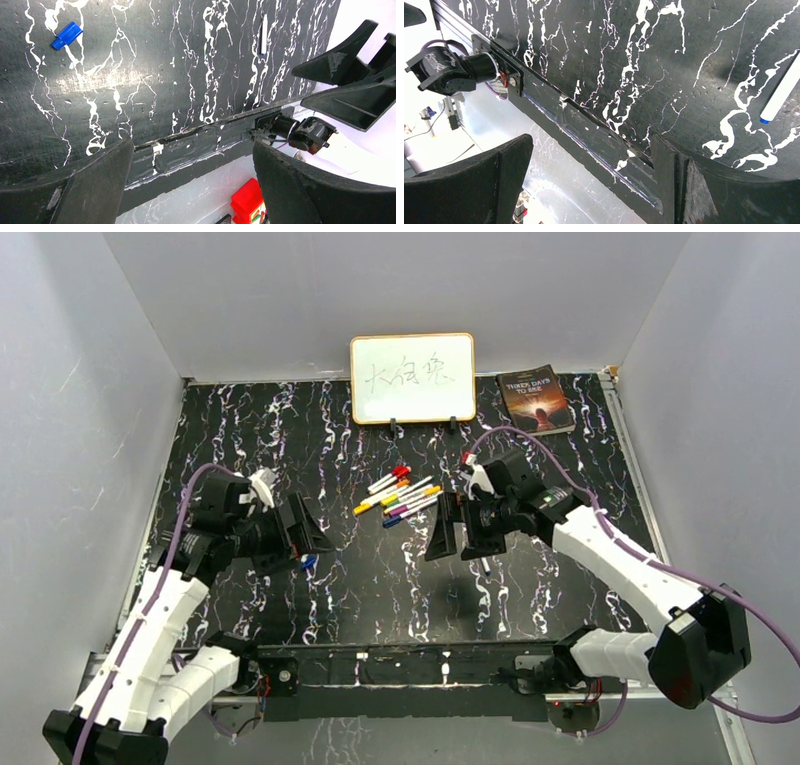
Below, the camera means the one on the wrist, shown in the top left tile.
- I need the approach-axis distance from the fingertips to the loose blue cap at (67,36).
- 0.119 meters
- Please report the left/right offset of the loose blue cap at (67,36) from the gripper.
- 0.135 meters to the left
